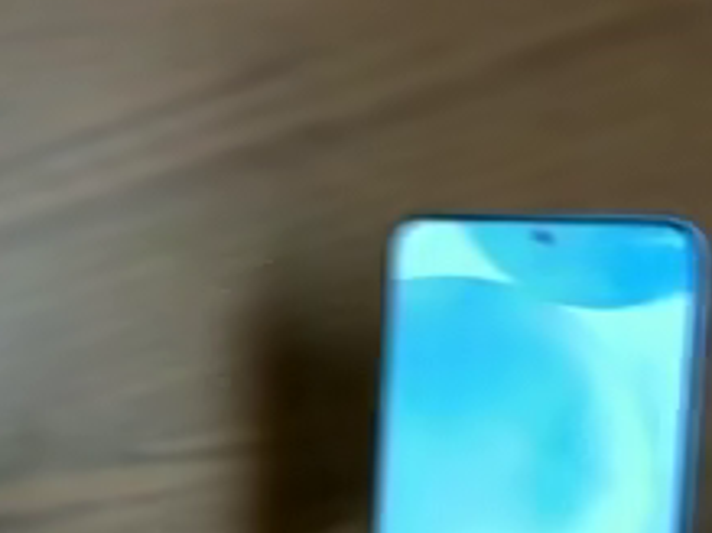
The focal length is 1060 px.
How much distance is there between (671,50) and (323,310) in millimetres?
182

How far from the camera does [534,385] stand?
258 millimetres

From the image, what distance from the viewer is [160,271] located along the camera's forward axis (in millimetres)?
346

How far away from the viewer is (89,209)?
0.338 meters

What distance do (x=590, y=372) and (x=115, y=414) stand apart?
0.497ft

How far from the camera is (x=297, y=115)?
377mm

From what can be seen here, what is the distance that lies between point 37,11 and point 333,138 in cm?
11.0

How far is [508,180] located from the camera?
413 millimetres

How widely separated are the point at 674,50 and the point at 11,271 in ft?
0.905

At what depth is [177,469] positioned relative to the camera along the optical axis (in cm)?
34.1

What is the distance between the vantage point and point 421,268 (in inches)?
9.98

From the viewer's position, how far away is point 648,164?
44.3cm

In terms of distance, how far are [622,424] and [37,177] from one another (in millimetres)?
188

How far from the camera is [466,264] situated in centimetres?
25.4

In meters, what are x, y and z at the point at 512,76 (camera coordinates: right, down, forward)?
(0.054, -0.069, 0.419)

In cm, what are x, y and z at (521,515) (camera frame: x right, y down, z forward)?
(3.9, 6.0, 26.5)

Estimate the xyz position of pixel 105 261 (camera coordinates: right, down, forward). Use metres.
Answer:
(-0.081, -0.002, 0.338)

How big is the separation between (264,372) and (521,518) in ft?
0.395
